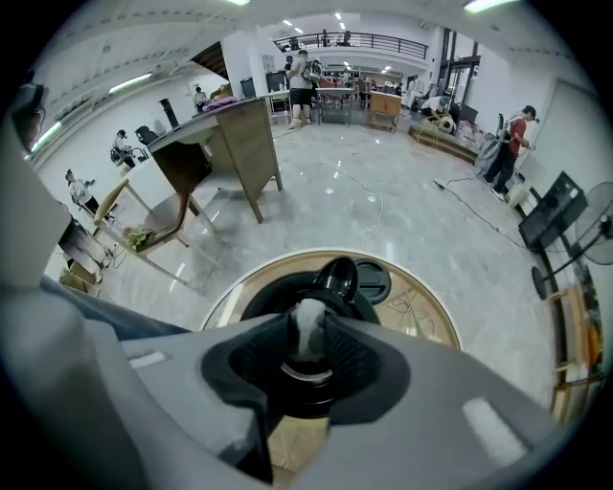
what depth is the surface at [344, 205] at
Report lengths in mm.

1119 mm

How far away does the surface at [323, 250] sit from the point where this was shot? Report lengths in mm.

342 mm

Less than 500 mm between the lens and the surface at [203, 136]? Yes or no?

No

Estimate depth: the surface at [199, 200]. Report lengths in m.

1.35 m

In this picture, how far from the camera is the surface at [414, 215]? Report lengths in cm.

102 cm

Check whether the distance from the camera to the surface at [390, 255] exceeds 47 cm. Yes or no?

Yes

